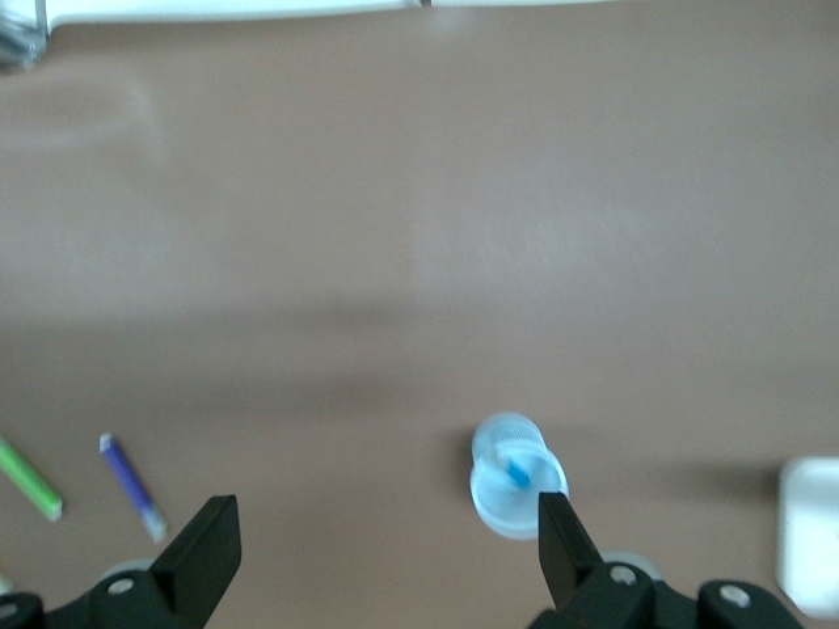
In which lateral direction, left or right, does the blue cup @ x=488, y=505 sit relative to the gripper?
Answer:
right
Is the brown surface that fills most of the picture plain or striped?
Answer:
Plain
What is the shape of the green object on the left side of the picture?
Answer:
It is long, straight and narrow, like a stick.
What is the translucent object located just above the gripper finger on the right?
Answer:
A light blue plastic cup
